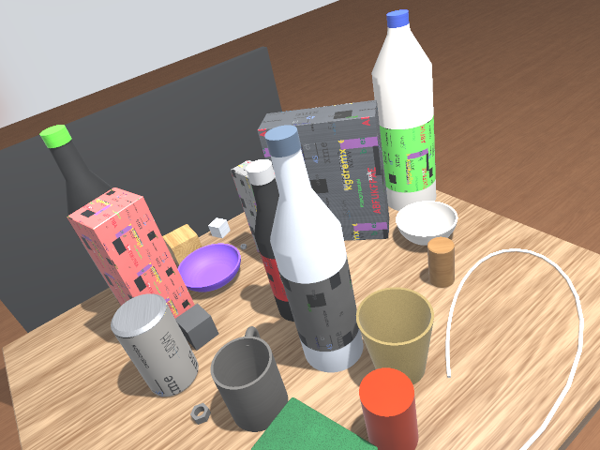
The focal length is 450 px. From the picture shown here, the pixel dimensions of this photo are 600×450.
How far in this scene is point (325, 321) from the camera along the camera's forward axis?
1.623ft

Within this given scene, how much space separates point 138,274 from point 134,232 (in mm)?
56

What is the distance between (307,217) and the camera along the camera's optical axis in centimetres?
43.4

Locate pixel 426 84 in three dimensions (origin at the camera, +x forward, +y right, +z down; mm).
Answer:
(656, 183, -204)

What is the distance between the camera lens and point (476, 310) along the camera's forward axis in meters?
0.58

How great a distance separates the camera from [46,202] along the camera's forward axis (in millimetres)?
902

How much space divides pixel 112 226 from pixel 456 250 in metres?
0.48

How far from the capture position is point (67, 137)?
1.818 ft

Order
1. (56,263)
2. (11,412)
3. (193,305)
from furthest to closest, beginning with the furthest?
(11,412) > (56,263) > (193,305)

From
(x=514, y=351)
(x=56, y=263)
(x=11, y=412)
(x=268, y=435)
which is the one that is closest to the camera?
(x=268, y=435)

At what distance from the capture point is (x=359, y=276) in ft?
2.21

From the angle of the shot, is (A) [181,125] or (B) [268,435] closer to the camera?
(B) [268,435]

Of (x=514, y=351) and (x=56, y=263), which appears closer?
(x=514, y=351)

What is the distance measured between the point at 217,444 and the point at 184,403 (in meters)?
0.08

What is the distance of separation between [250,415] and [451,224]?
411mm

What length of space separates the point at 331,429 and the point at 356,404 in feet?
0.18

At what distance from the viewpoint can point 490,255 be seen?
64.8 cm

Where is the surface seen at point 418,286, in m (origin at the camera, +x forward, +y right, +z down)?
(0.633, 0.166, 0.086)

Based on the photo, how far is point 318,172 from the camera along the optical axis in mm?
676

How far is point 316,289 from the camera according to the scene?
0.47 meters

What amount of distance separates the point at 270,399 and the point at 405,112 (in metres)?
0.44

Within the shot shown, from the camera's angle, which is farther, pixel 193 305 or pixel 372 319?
pixel 193 305

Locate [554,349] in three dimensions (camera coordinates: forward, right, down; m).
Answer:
(0.514, 0.289, 0.141)
